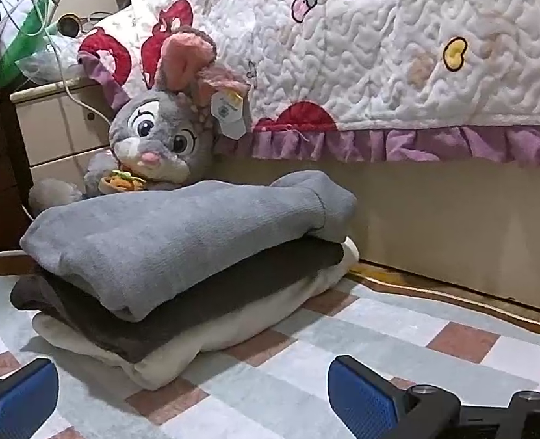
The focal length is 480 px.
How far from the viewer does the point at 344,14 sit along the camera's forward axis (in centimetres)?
65.4

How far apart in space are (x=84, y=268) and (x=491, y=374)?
0.44 meters

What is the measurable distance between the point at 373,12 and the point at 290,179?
0.868ft

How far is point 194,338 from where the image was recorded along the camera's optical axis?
0.52 meters

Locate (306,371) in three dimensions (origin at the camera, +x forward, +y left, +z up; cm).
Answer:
(50.5, -4.2, -16.3)

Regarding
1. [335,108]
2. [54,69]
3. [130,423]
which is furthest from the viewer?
[54,69]

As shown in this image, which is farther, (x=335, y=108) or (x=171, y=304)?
(x=335, y=108)

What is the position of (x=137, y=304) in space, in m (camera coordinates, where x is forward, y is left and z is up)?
(0.470, 0.133, -0.085)

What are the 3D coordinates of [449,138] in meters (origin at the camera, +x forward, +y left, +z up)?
(0.567, -0.225, 0.102)

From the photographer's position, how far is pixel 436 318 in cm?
57.1

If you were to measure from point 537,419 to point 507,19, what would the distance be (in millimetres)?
524

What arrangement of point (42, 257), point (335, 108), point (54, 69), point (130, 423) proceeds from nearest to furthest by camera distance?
point (130, 423)
point (42, 257)
point (335, 108)
point (54, 69)

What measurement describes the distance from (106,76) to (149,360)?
736 millimetres

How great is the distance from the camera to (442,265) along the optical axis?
25.56 inches

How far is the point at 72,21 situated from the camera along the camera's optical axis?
3.532 ft

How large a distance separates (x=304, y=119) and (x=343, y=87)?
9.4 centimetres

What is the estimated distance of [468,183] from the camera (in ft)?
1.92

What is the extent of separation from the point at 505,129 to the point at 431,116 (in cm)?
9.9

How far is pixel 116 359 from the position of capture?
49.1 centimetres

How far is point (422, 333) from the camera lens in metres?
0.54

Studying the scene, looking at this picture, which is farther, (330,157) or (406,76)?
(330,157)

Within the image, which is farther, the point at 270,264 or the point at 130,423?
the point at 270,264

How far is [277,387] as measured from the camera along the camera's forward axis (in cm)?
48.3
